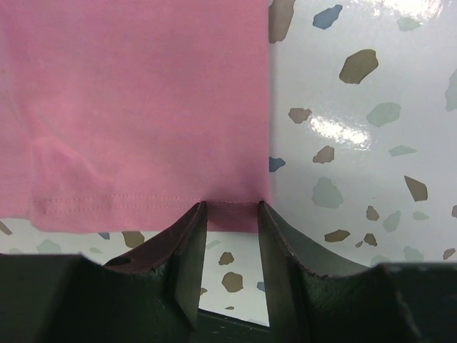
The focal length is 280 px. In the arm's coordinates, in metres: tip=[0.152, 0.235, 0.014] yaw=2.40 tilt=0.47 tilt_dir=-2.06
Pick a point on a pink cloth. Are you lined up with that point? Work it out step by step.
Pink cloth: at (133, 100)
Spot straight below the gripper: (232, 207)
Error right in the picture ≈ -0.045 m
Error up in the picture ≈ 0.056 m
Picture right, in the arm's axes = (cos(yaw), sin(yaw)) = (cos(2.40), sin(2.40)) = (-0.737, 0.675)
Picture up, in the arm's axes = (-sin(yaw), cos(yaw)) = (-0.675, -0.737)
Move = error right × picture right + error up × picture up = -0.045 × (-0.737, 0.675) + 0.056 × (-0.675, -0.737) = (-0.005, -0.072) m
Target = tip + move = (0.152, 0.235) + (-0.005, -0.072) = (0.147, 0.163) m
Distance to move = √((-0.005)² + (-0.072)²) = 0.072 m
Lined up (within 0.02 m)? 0.072 ≥ 0.02, so no
